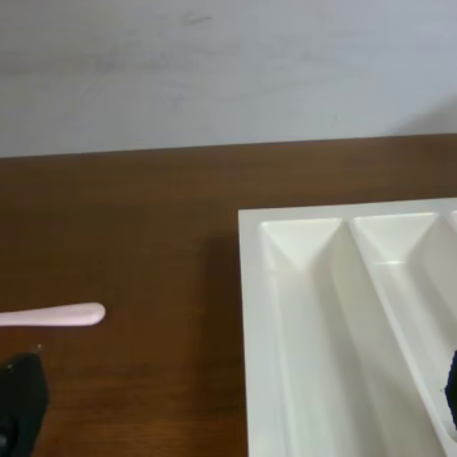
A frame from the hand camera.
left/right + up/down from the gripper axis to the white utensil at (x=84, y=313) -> 0.133 metres left; 0.143 metres down
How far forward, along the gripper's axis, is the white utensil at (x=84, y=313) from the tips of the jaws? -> 0.202 metres
